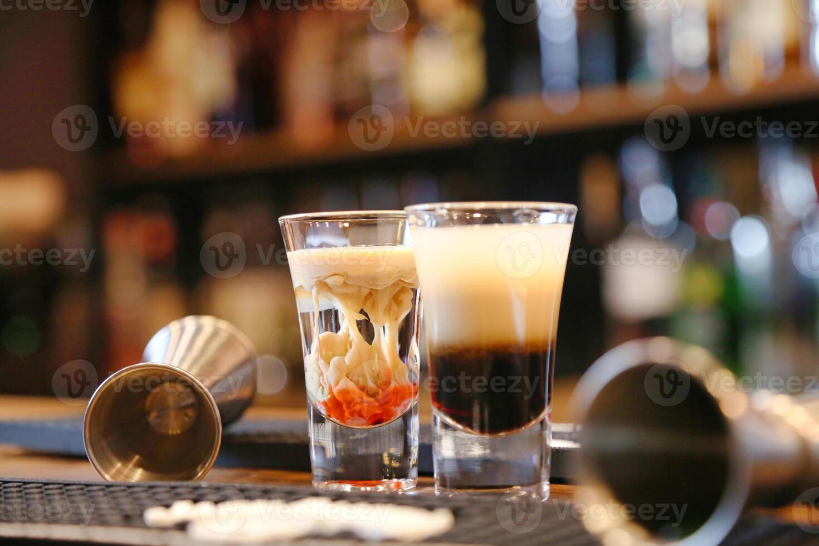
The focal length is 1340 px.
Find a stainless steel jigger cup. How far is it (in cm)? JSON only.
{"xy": [172, 403], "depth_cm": 50.5}
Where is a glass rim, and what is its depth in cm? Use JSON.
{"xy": [494, 205], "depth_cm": 44.0}
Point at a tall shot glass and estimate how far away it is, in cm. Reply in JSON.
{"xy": [492, 337], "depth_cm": 44.8}
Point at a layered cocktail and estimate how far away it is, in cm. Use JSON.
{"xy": [359, 346], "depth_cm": 47.4}
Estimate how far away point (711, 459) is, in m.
0.364
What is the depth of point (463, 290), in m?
0.450
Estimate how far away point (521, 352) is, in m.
0.447
